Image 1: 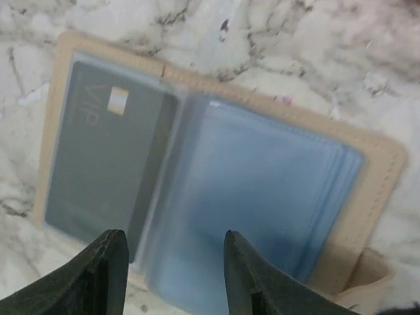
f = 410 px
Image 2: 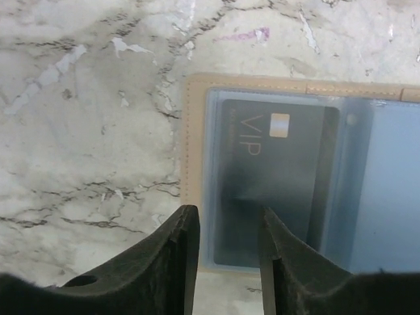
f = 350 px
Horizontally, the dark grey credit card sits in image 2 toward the right.
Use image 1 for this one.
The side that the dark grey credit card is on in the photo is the left.
